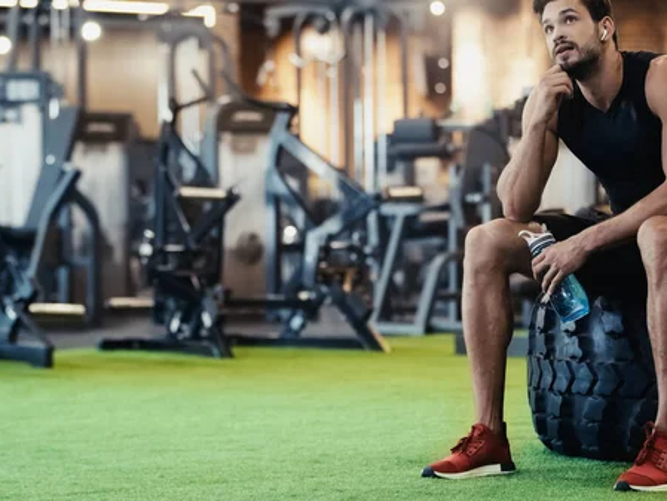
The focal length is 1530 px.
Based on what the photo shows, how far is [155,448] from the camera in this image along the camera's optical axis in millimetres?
3547

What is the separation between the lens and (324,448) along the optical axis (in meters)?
3.48

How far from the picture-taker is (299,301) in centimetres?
720

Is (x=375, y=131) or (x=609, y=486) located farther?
(x=375, y=131)

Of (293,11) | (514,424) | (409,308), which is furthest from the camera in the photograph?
(293,11)

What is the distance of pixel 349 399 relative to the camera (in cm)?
476

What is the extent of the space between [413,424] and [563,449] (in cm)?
80

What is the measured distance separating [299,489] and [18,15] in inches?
286

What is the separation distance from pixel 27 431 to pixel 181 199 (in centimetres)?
321

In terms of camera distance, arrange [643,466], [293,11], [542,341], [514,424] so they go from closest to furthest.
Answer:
[643,466] → [542,341] → [514,424] → [293,11]

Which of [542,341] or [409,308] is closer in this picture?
[542,341]

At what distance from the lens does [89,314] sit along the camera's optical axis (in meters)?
9.16

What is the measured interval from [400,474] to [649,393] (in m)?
0.53

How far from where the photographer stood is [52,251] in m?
8.64

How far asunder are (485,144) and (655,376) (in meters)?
5.26

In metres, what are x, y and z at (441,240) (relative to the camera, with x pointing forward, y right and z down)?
(9.20, 0.65, -0.06)

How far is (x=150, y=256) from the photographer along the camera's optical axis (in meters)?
7.06

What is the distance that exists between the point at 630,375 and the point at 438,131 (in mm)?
5795

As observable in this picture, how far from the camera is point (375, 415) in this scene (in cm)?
425

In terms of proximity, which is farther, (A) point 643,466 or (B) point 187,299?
(B) point 187,299

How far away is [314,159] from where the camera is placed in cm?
766

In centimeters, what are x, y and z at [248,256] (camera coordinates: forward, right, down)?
(943, -52, 4)

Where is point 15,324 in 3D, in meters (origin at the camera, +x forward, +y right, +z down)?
(6.45, -1.34, 0.31)
